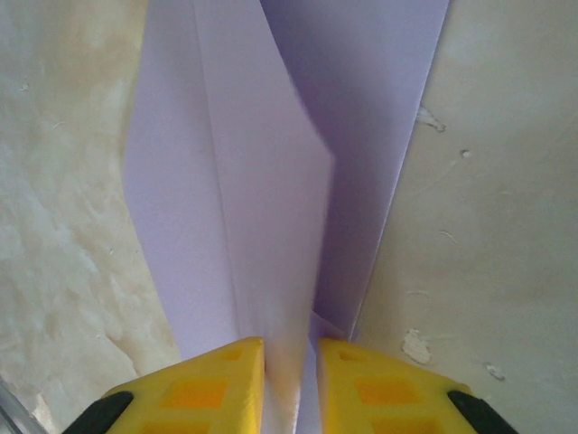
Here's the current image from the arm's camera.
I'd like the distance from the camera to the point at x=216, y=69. 105 mm.
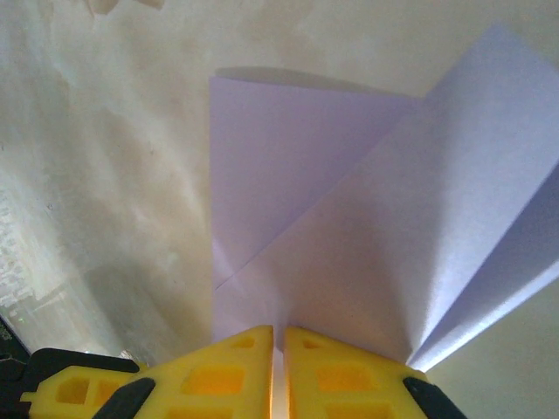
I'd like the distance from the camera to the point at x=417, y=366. 72 mm.
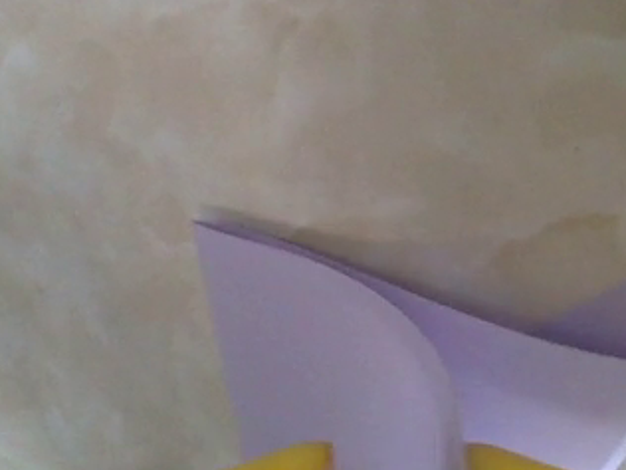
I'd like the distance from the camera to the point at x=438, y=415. 116 mm.
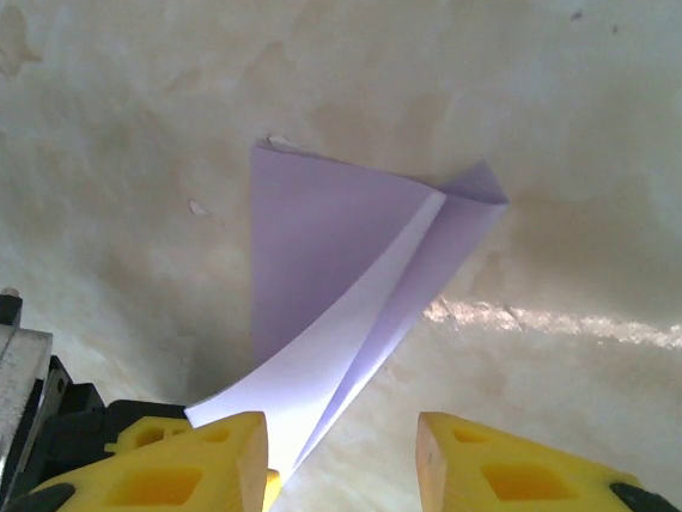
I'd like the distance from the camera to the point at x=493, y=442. 76 mm.
